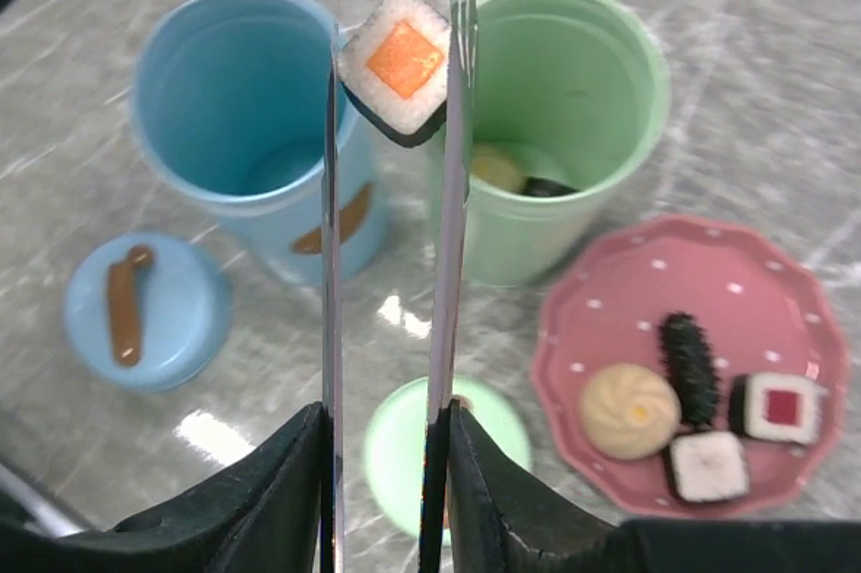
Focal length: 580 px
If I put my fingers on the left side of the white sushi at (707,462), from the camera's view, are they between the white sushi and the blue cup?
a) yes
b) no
a) yes
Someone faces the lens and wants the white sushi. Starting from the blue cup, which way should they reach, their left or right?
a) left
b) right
a) left
